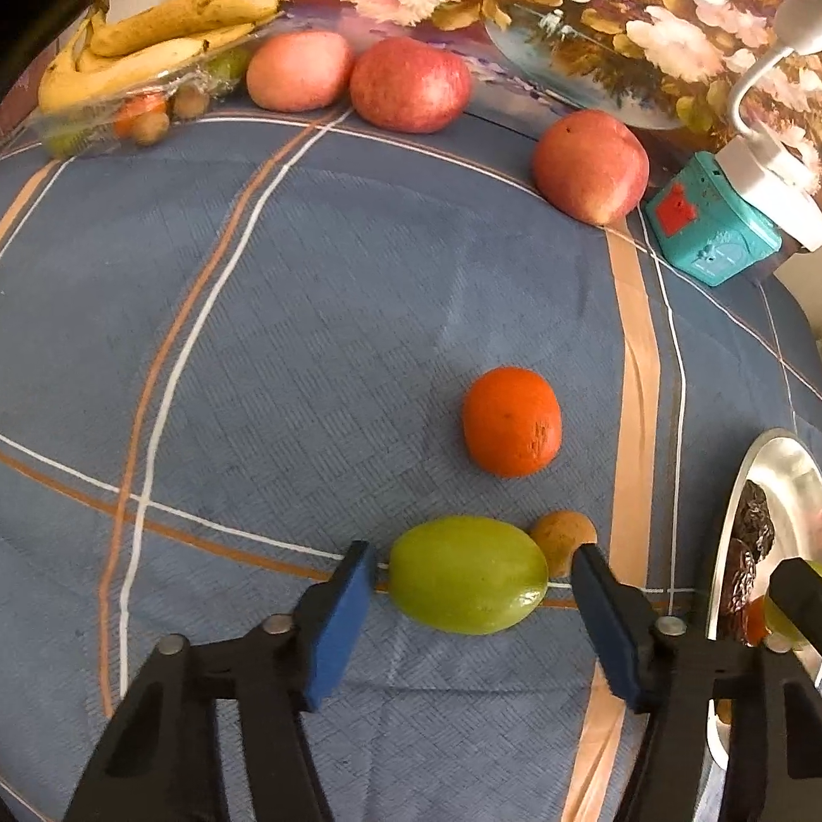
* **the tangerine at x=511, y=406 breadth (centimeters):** 3
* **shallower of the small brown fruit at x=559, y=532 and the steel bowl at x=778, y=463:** small brown fruit
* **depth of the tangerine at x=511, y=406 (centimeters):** 12
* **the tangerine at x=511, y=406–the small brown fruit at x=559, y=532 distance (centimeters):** 5
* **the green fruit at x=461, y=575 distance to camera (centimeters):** 11
